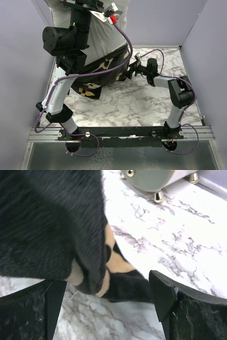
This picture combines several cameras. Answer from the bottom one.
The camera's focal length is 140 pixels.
Tell me which of pixel column 81, row 318 and pixel column 214, row 191 sits nearer to the lens. Tell me briefly. The closer one is pixel column 81, row 318.
What depth would a depth sensor at the camera report for pixel column 4, row 278? Tell me briefly. 0.313m or so.
Between pixel column 195, row 179 and pixel column 206, row 260, which is nearer the lens? Tell me briefly. That's pixel column 206, row 260.
If I drew a straight line from pixel column 214, row 226 to pixel column 206, row 260, how long would it be? Tell me briefly. 0.088m or so.
If you stretched a string from pixel column 195, row 179 straight to pixel column 4, row 278, how long would it be? Tell me briefly. They're about 0.534m apart.
